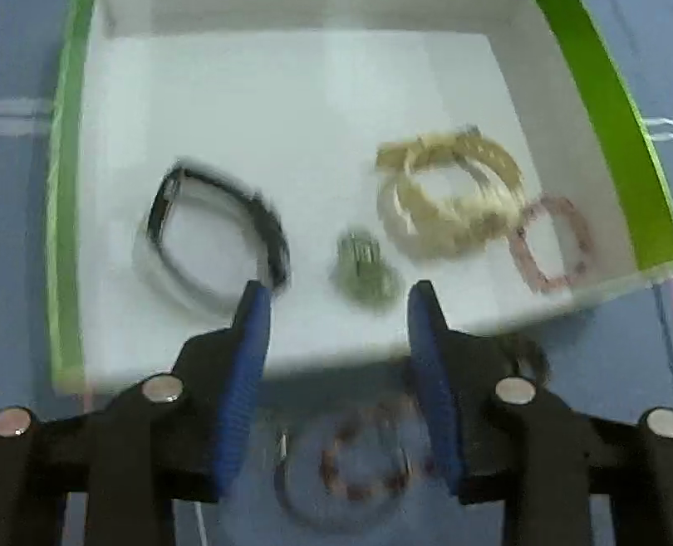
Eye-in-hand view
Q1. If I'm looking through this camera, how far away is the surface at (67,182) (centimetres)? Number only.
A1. 17.4

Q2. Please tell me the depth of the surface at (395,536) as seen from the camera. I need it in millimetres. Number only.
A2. 223

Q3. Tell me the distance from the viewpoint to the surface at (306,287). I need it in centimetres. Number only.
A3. 24.2

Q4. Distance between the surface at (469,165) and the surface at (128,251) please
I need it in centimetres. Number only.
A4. 18.8

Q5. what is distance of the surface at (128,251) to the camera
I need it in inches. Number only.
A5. 8.9

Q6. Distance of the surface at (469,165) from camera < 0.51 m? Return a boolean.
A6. true

